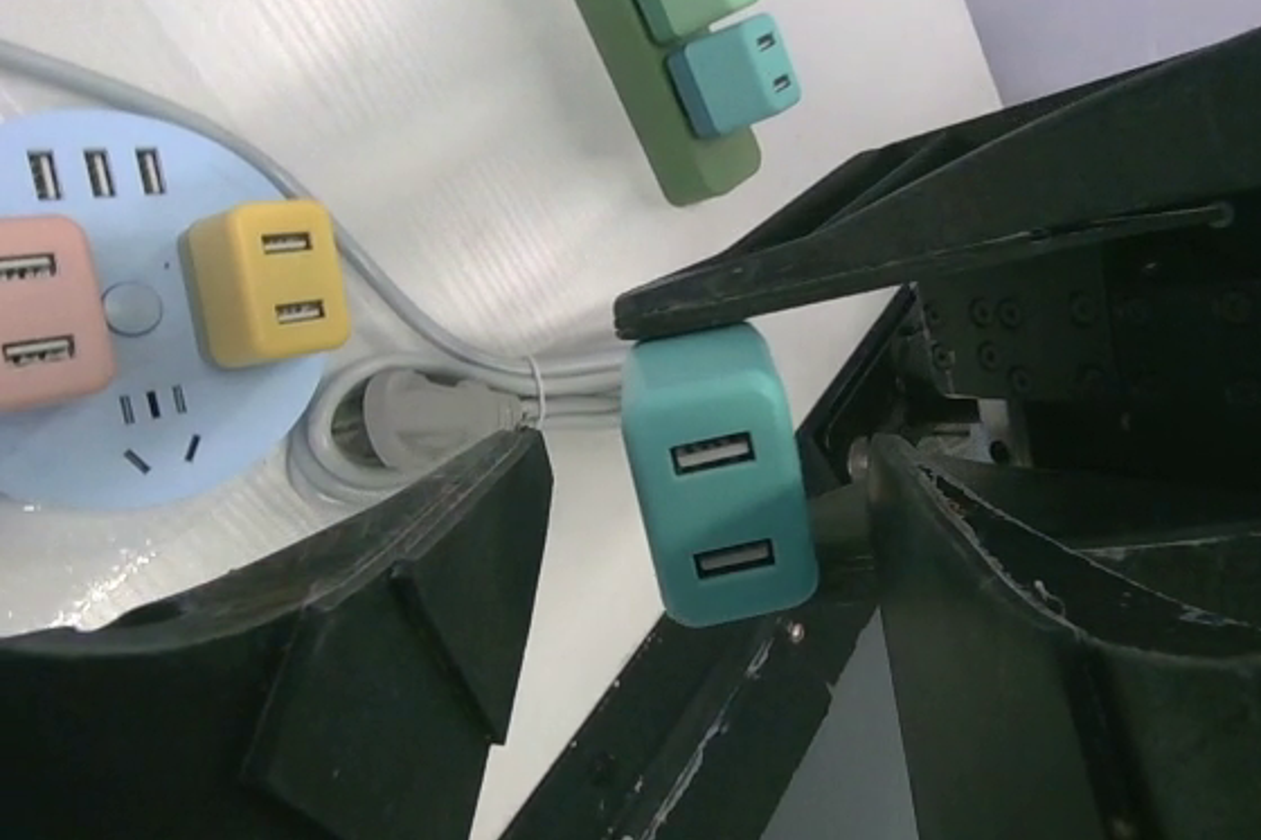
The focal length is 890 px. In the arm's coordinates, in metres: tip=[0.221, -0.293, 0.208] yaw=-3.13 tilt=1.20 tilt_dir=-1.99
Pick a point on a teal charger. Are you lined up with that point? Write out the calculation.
Teal charger: pixel (708, 431)
Spot straight below the gripper: (303, 445)
Error right in the image ~ -0.013 m (measured in the arm's xy plane; from this camera angle, the point appears right of the landing spot)
Error up in the image ~ 0.002 m
Image right, in the arm's axes = (cos(yaw), sin(yaw)) = (cos(-3.13), sin(-3.13)) = (-1.000, -0.012)
Image up, in the arm's axes = (-sin(yaw), cos(yaw)) = (0.012, -1.000)
Move = error right * image right + error up * image up = -0.013 * (-1.000, -0.012) + 0.002 * (0.012, -1.000) = (0.013, -0.002) m
New position = tip + move = (0.221, -0.293) + (0.013, -0.002) = (0.234, -0.295) m
Length of the move = sqrt(0.013**2 + (-0.002)**2) = 0.013 m
Lined up (within 0.02 m)? 0.013 < 0.02, so yes
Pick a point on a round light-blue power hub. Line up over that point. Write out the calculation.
Round light-blue power hub: pixel (176, 424)
Spot straight below the gripper: (303, 445)
Error right in the image ~ -0.036 m
Error up in the image ~ 0.005 m
Image right, in the arm's axes = (cos(yaw), sin(yaw)) = (cos(-3.13), sin(-3.13)) = (-1.000, -0.012)
Image up, in the arm's axes = (-sin(yaw), cos(yaw)) = (0.012, -1.000)
Move = error right * image right + error up * image up = -0.036 * (-1.000, -0.012) + 0.005 * (0.012, -1.000) = (0.036, -0.005) m
New position = tip + move = (0.221, -0.293) + (0.036, -0.005) = (0.257, -0.298) m
Length of the move = sqrt(0.036**2 + (-0.005)**2) = 0.036 m
Lined up before moving (within 0.02 m)? 0.036 >= 0.02, so no
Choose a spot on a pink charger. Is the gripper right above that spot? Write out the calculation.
Pink charger: pixel (57, 352)
Spot straight below the gripper: (303, 445)
Error right in the image ~ -0.071 m
Error up in the image ~ 0.019 m
Image right, in the arm's axes = (cos(yaw), sin(yaw)) = (cos(-3.13), sin(-3.13)) = (-1.000, -0.012)
Image up, in the arm's axes = (-sin(yaw), cos(yaw)) = (0.012, -1.000)
Move = error right * image right + error up * image up = -0.071 * (-1.000, -0.012) + 0.019 * (0.012, -1.000) = (0.071, -0.018) m
New position = tip + move = (0.221, -0.293) + (0.071, -0.018) = (0.292, -0.311) m
Length of the move = sqrt(0.071**2 + (-0.018)**2) = 0.073 m
Lined up (within 0.02 m)? 0.073 >= 0.02, so no
